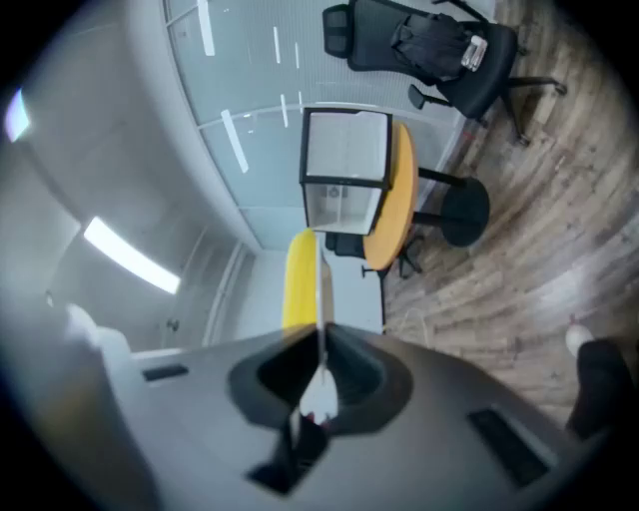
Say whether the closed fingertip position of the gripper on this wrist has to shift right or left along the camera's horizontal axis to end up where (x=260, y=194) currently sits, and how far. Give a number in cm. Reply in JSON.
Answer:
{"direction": "left", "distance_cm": 72.2}

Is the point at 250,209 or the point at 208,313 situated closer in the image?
the point at 250,209

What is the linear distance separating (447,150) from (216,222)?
309.4 centimetres

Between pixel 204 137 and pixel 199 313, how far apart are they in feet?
8.576

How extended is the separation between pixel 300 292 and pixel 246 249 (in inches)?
116.92

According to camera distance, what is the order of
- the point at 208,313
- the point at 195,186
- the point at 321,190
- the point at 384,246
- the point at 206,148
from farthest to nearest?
the point at 208,313 > the point at 195,186 > the point at 206,148 > the point at 321,190 > the point at 384,246

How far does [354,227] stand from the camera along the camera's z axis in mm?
1028

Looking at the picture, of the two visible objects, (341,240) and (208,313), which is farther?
(208,313)

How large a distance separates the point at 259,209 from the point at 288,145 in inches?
38.01

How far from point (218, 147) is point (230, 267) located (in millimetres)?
1811

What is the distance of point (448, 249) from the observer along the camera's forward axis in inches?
41.37

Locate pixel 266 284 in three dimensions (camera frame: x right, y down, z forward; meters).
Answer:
(-1.002, 0.586, 2.574)

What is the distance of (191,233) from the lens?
2.092 meters

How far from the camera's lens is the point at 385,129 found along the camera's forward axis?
0.548 m

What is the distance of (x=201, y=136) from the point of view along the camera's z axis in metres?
0.990

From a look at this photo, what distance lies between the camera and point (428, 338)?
109.9 cm

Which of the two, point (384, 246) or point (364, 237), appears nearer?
point (384, 246)

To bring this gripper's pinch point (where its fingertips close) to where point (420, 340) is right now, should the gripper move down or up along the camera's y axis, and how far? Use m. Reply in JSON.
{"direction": "down", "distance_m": 0.829}

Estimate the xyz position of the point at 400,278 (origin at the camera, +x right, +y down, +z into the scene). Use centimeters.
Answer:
(106.3, 35.9, 187.5)

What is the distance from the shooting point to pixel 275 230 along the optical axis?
2217mm

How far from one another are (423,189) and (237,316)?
3.232 meters

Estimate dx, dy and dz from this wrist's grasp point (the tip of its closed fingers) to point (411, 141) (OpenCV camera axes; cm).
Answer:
(36.8, -50.0, 36.2)

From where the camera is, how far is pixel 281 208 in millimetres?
1803

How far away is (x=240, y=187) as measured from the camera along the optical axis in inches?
61.24

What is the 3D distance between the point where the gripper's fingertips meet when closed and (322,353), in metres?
0.025

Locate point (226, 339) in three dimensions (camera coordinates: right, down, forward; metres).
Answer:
(-1.632, 1.494, 2.097)

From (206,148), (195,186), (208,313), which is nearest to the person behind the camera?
(206,148)
